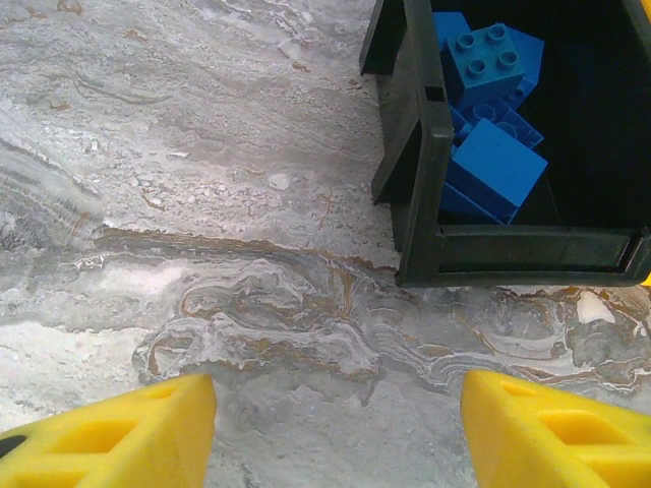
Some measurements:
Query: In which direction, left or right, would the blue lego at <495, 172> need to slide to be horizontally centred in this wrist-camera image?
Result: left
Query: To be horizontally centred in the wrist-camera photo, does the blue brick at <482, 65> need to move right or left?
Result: left
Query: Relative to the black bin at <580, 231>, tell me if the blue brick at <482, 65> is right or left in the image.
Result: left
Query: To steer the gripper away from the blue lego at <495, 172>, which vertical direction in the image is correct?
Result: down
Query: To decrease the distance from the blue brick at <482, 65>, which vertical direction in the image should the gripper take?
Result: up
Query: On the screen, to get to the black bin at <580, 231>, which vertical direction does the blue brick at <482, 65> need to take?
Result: down
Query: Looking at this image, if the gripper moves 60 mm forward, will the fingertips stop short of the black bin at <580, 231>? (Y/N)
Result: Y
